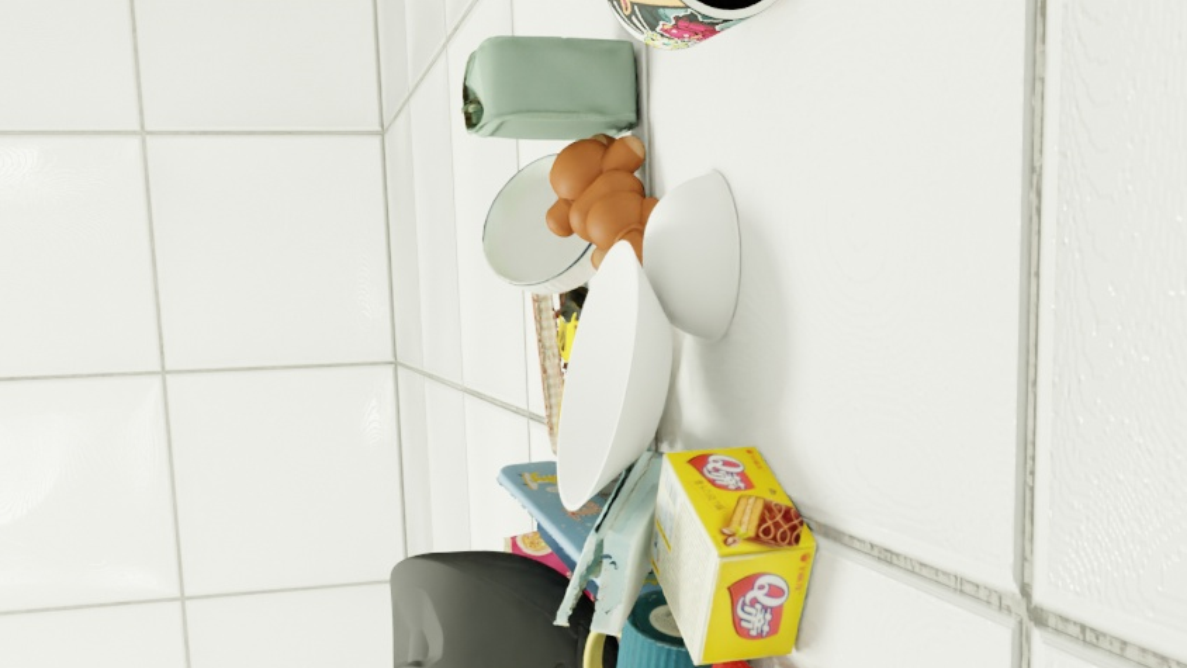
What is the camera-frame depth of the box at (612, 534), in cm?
84.5
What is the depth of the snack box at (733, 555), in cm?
75.4
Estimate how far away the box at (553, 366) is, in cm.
117.4
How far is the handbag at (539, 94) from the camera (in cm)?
98.2
